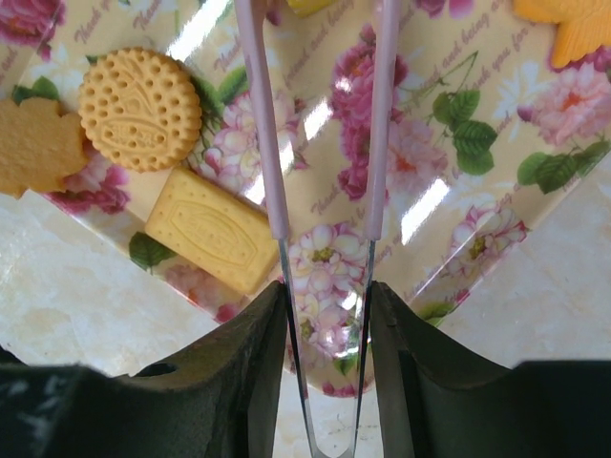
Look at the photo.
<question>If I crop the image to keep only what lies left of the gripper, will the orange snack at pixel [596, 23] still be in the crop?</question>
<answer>no</answer>
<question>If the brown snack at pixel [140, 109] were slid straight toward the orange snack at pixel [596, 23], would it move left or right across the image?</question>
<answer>right</answer>
